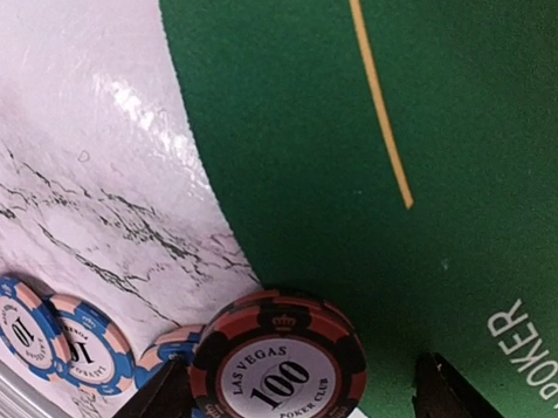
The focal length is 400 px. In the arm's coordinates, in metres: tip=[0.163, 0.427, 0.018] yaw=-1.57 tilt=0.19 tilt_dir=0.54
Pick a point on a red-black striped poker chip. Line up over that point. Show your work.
Red-black striped poker chip: at (279, 367)
Going straight down, the gripper lands at: (305, 380)
Error right in the image ≈ -0.005 m
Error up in the image ≈ 0.014 m
Image right, in the arm's axes = (cos(yaw), sin(yaw)) = (cos(-1.57), sin(-1.57)) = (0.001, -1.000)
Image up, in the arm's axes = (-sin(yaw), cos(yaw)) = (1.000, 0.001)
Move = error right · image right + error up · image up = -0.005 · (0.001, -1.000) + 0.014 · (1.000, 0.001) = (0.014, 0.005) m
New position = tip + move = (0.163, 0.427) + (0.014, 0.005) = (0.177, 0.432) m
Length of the move = √(0.014² + 0.005²) = 0.015 m
Lined up before the move (within 0.02 m)? 0.015 < 0.02, so yes
